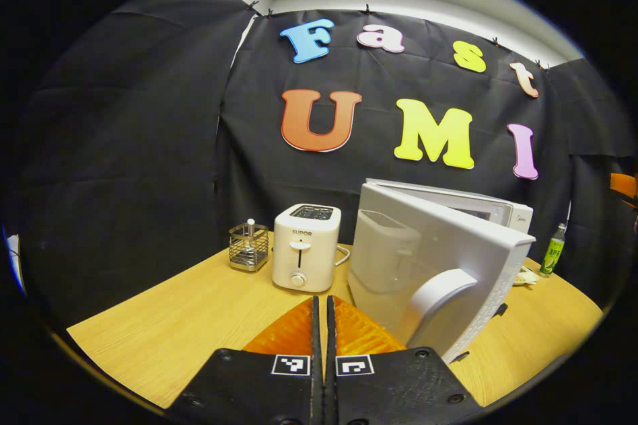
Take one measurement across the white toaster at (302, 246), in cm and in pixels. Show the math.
True size ≈ 11.2 cm
Opposite edges: (273, 243), (335, 251)
Size in pixels = √((335 - 273)² + (251 - 243)²) = 63 px
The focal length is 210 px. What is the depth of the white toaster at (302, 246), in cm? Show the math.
Distance from the camera = focal length × true size / size in pixels = 210 × 11.2 / 63 = 37.3 cm
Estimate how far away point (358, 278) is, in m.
0.352
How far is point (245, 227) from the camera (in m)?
0.477
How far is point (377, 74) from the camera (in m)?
0.710
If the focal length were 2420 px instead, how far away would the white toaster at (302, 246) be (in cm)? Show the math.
Distance from the camera = focal length × true size / size in pixels = 2420 × 11.2 / 63 = 430.2 cm
